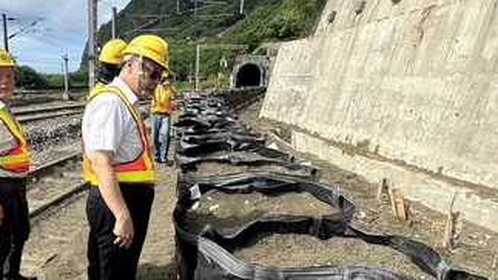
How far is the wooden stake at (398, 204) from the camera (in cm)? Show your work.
Endpoints: (395, 189), (402, 220)
Actual span ~ 39.7 cm
Span in the image = sqrt((402 - 395)**2 + (220 - 189)**2) = 32 px
Focal length ~ 450 px
Depth = focal length * actual span / span in the image = 450 * 39.7 / 32 = 558.3 cm
